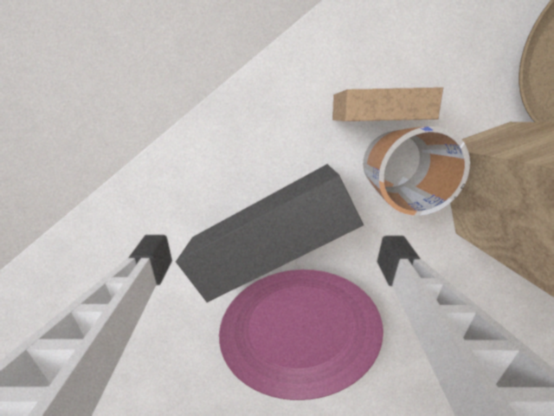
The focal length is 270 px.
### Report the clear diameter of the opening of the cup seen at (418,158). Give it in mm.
65

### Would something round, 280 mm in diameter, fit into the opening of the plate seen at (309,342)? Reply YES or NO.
NO

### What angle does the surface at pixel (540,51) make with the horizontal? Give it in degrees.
0

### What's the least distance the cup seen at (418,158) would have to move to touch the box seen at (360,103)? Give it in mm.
5

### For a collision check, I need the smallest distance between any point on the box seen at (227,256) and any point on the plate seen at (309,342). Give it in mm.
21

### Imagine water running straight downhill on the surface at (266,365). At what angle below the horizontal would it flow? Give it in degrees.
27

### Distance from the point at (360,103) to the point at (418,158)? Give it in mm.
106

